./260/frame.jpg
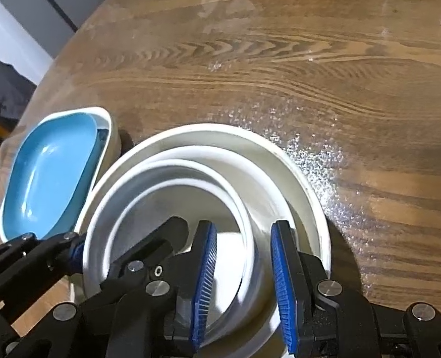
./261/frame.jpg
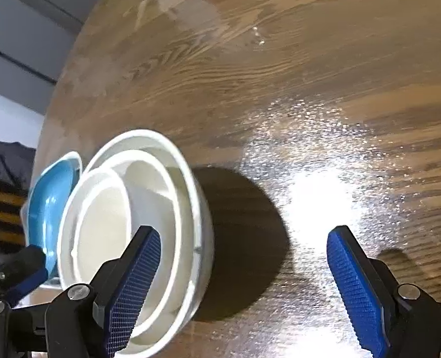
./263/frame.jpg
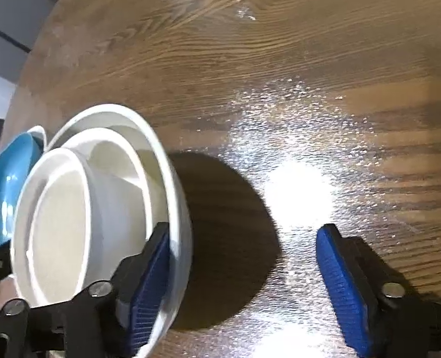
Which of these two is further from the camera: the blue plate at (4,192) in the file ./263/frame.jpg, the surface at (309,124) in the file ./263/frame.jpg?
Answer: the blue plate at (4,192) in the file ./263/frame.jpg
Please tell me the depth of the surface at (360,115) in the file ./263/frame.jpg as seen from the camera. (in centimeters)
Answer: 14.0 cm
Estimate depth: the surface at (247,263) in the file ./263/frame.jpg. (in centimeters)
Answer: 15.4 cm
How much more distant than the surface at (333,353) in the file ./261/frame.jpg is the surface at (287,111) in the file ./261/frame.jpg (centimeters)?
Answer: 5.6 cm
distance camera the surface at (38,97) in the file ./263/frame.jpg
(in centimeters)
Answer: 35.9 cm
